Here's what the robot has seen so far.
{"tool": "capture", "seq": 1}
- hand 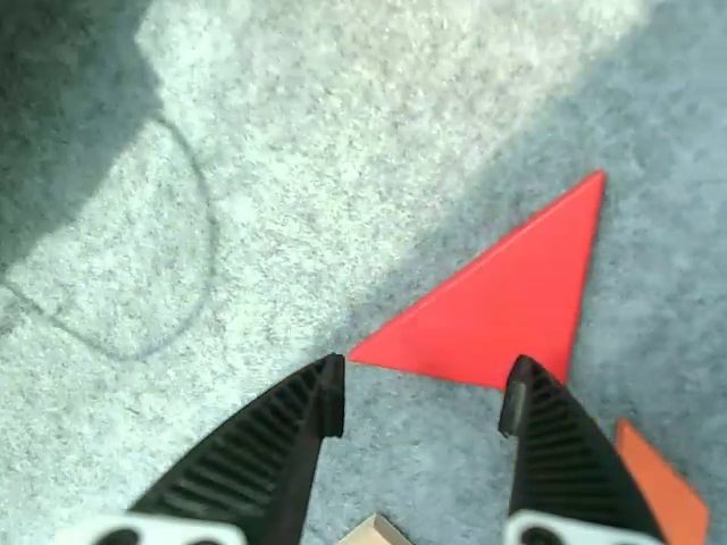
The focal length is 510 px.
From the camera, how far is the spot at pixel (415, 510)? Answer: around 19 cm
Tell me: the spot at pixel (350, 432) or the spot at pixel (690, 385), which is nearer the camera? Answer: the spot at pixel (690, 385)
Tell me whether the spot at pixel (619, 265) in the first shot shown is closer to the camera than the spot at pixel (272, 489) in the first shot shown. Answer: no
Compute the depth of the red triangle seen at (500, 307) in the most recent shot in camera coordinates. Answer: around 16 cm
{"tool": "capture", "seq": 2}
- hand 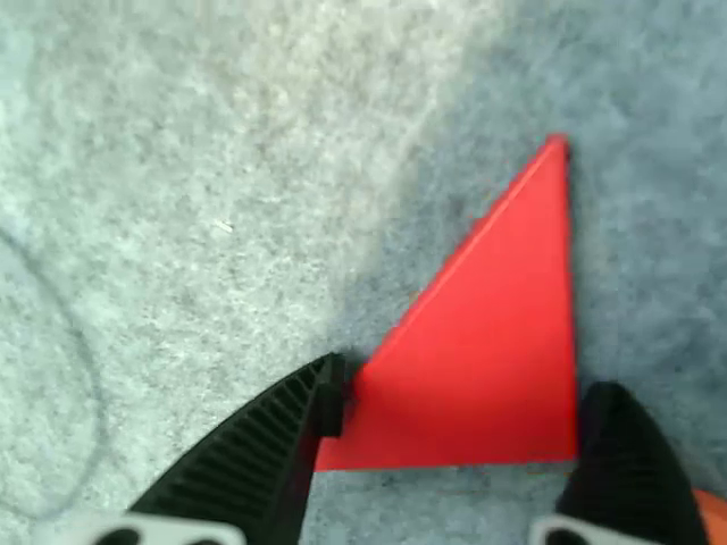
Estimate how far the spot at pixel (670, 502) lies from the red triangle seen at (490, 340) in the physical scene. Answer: around 4 cm
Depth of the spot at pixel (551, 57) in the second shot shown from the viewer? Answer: around 10 cm
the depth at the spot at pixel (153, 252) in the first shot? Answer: around 19 cm
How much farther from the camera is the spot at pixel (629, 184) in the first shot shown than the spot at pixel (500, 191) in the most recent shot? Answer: 4 cm
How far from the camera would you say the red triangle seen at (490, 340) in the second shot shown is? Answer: around 11 cm
